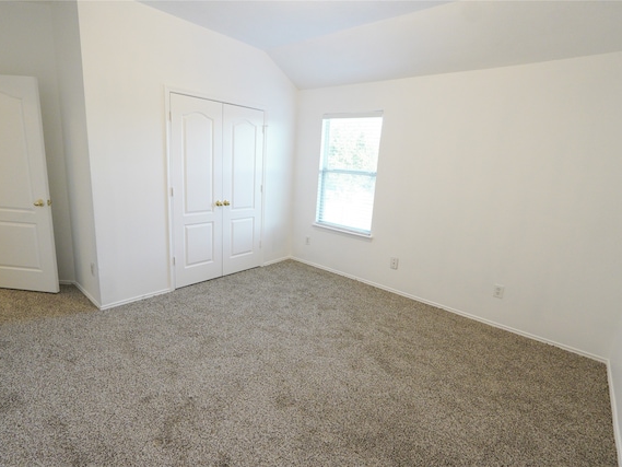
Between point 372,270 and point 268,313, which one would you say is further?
point 372,270

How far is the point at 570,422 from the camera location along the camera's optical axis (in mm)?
1935

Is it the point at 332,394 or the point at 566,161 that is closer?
the point at 332,394

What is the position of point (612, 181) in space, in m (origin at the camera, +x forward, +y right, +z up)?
(2.43, 2.29, 0.40)

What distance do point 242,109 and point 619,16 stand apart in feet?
10.5

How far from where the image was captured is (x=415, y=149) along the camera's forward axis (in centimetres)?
338

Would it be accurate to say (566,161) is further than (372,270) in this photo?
No

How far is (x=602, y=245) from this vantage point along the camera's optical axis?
2.51 metres

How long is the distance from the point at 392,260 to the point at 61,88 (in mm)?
3779

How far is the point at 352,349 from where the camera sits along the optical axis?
2.55 m

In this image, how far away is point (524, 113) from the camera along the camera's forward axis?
2724mm

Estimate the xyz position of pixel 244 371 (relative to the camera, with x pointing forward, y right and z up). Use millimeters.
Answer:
(2205, -466, -963)

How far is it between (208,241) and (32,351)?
178cm

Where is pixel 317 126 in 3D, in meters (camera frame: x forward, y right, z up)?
(4.16, 0.09, 1.41)

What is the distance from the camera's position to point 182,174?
3.25m

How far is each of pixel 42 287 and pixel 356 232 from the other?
344cm

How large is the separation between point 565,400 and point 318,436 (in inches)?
67.0

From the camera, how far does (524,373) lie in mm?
2381

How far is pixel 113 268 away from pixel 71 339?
0.70 metres

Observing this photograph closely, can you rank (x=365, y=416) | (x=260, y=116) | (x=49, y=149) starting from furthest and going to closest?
(x=260, y=116) > (x=49, y=149) > (x=365, y=416)

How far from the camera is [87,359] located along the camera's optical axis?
7.27 feet

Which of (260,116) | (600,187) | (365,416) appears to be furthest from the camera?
(260,116)

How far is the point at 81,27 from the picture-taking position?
8.01 feet
